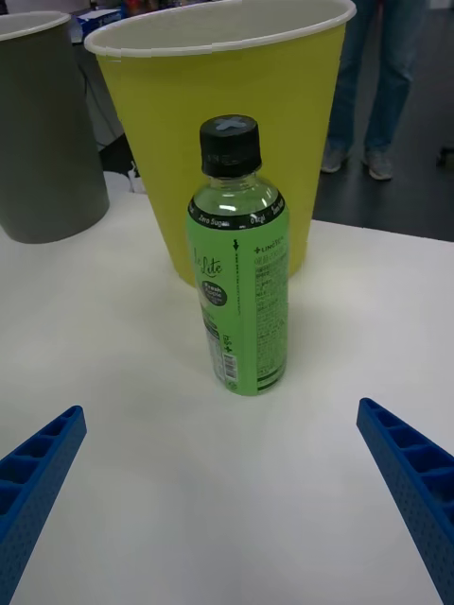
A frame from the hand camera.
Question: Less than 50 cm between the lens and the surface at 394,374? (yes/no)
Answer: Yes

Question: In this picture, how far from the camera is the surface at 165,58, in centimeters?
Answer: 22.9 cm

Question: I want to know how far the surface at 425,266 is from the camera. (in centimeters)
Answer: 39.6 cm

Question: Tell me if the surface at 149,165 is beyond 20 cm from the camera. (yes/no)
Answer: Yes

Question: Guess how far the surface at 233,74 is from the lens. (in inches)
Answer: 9.1 in

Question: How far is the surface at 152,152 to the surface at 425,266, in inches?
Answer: 11.9 in

